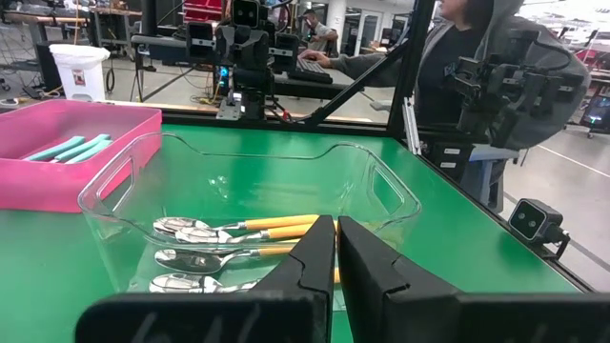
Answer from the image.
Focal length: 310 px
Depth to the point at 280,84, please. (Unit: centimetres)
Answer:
108.7 centimetres
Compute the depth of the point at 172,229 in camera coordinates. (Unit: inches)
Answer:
12.6 inches
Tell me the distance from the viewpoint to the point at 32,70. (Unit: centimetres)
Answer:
355.6 centimetres
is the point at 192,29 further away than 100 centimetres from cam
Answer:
no
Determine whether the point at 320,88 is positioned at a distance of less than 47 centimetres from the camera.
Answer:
no
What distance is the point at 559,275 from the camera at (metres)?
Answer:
0.360 metres
